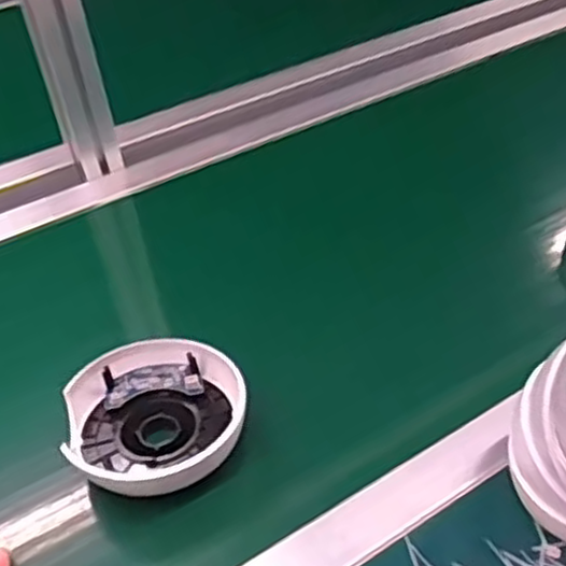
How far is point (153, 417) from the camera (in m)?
0.473
